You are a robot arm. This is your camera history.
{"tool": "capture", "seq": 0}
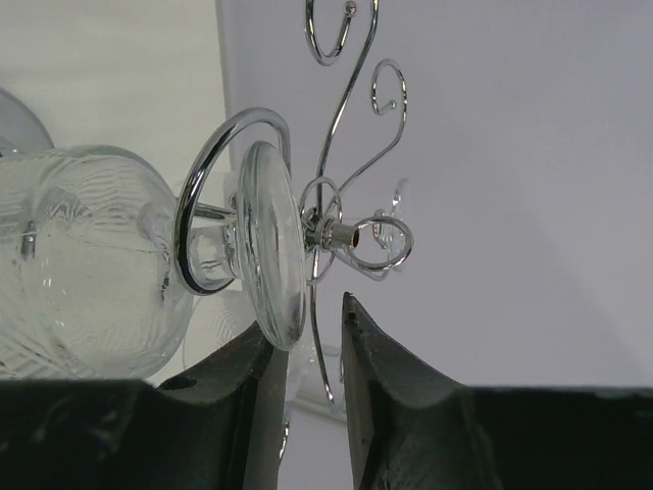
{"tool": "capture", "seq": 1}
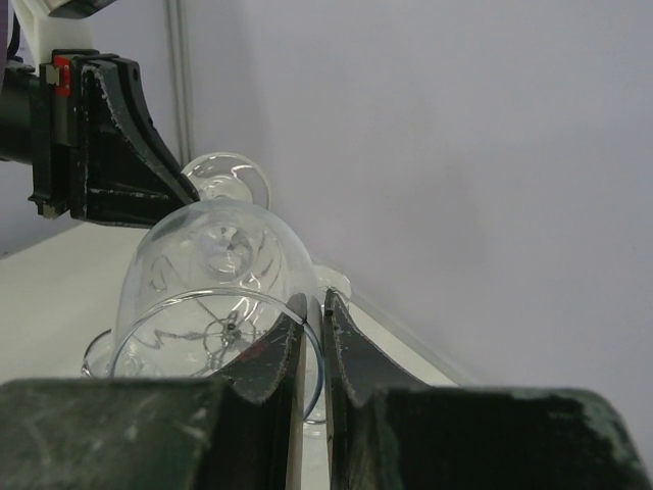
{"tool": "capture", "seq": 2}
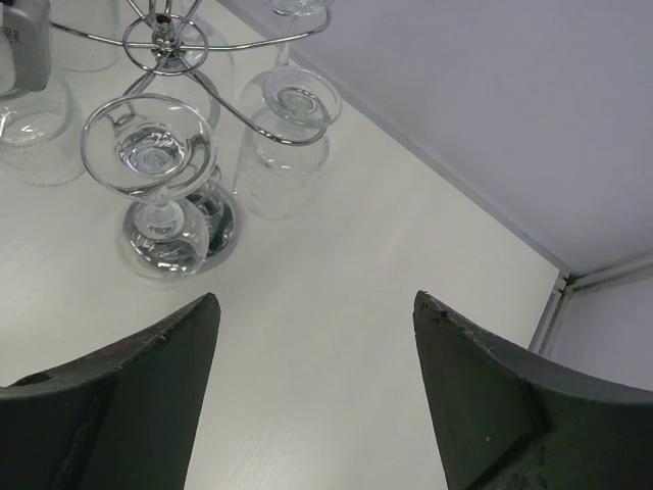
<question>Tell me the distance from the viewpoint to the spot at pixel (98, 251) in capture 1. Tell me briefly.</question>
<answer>About 0.821 m.</answer>
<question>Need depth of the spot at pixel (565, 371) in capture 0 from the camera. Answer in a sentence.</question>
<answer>I'd say 0.615 m.</answer>
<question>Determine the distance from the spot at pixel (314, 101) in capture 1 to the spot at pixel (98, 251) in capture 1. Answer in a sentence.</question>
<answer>My estimate is 0.537 m.</answer>
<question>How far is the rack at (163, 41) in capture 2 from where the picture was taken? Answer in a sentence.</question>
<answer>It's 0.268 m away.</answer>
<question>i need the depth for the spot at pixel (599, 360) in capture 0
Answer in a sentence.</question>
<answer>It's about 0.586 m away.</answer>
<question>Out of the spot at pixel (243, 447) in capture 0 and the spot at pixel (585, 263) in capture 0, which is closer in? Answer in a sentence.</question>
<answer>The spot at pixel (243, 447) in capture 0 is nearer.</answer>
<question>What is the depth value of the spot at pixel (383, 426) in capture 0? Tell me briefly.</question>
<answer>0.057 m from the camera.</answer>
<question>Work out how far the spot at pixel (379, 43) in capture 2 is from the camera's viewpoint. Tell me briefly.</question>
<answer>0.633 m or so.</answer>
